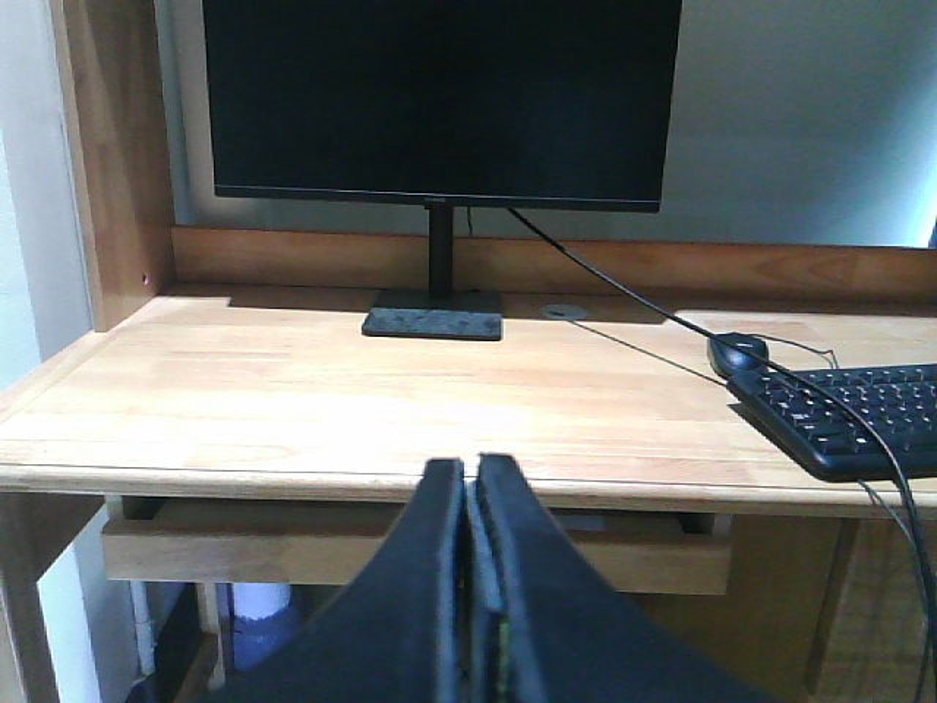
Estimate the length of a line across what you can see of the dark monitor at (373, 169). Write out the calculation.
Real size ≈ 53.0 cm
Edge pixels: (213, 169), (663, 169)
Size in pixels = 663 - 213 = 450 px
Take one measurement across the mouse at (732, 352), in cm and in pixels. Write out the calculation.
Real size ≈ 5.9 cm
Edge pixels: (709, 360), (763, 342)
Size in pixels = √((763 - 709)² + (360 - 342)²) = 57 px
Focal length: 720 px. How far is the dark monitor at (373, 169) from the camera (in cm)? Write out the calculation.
Depth = focal length · real size / size in pixels = 720 · 53.0 / 450 = 84.8 cm
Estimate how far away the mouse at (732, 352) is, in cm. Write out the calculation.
Depth = focal length · real size / size in pixels = 720 · 5.9 / 57 = 74.5 cm
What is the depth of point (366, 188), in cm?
86.7
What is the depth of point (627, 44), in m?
0.81
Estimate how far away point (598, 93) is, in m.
0.82
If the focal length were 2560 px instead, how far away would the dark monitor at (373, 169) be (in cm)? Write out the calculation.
Depth = focal length · real size / size in pixels = 2560 · 53.0 / 450 = 301.5 cm
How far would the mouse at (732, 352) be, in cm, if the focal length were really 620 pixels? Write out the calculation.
Depth = focal length · real size / size in pixels = 620 · 5.9 / 57 = 64.2 cm
